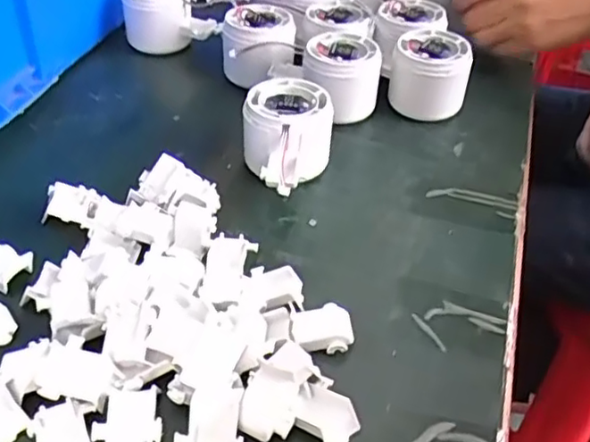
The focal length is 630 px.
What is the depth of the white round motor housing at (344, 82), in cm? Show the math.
Opposite edges: (342, 31), (342, 124)
Actual span ≈ 7.1 cm
Span in pixels = 124 − 31 = 93 px
Distance from the camera = focal length × actual span / span in pixels = 630 × 7.1 / 93 = 48.1 cm
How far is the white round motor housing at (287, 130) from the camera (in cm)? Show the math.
Opposite edges: (286, 77), (285, 196)
Actual span ≈ 7.8 cm
Span in pixels = √((286 − 285)² + (196 − 77)²) = 119 px
Distance from the camera = focal length × actual span / span in pixels = 630 × 7.8 / 119 = 41.3 cm
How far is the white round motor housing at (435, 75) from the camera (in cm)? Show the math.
Opposite edges: (429, 29), (429, 122)
Actual span ≈ 7.1 cm
Span in pixels = 122 − 29 = 93 px
Distance from the camera = focal length × actual span / span in pixels = 630 × 7.1 / 93 = 48.1 cm
